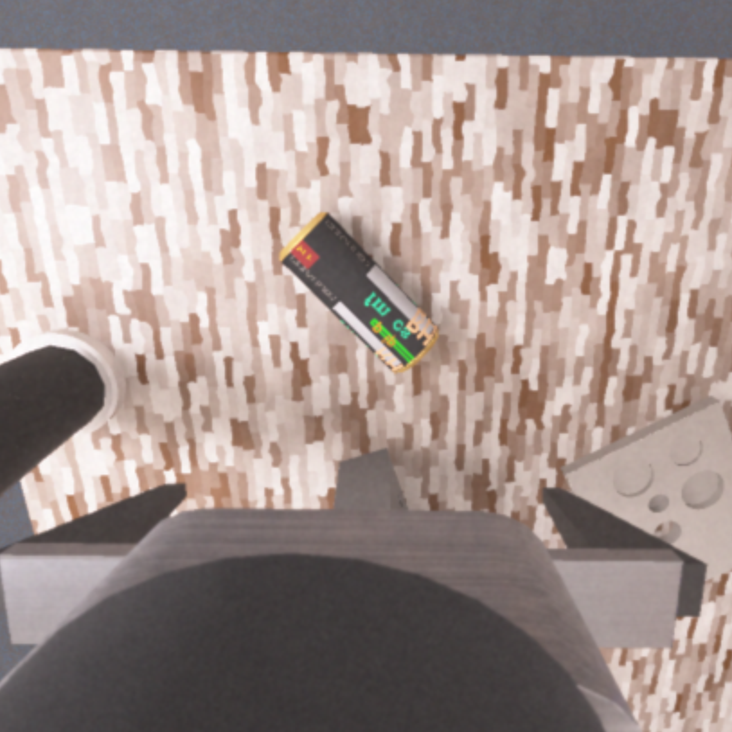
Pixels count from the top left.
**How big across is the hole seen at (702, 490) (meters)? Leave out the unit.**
0.043

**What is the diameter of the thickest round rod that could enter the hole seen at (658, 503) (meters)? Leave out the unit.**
0.021

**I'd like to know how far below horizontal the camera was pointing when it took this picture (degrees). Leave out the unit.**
74

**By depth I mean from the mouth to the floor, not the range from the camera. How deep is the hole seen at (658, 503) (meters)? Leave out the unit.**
0.012

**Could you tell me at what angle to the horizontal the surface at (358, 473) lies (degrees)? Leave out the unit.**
90

